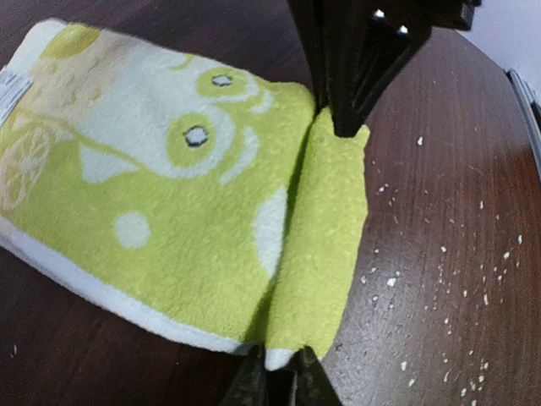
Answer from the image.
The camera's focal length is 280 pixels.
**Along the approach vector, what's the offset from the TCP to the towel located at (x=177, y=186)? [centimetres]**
3.2 centimetres

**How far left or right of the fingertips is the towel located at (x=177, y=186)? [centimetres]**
3.8 centimetres to the left

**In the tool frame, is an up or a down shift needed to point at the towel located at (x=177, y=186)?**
up

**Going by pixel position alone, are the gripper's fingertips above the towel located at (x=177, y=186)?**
no

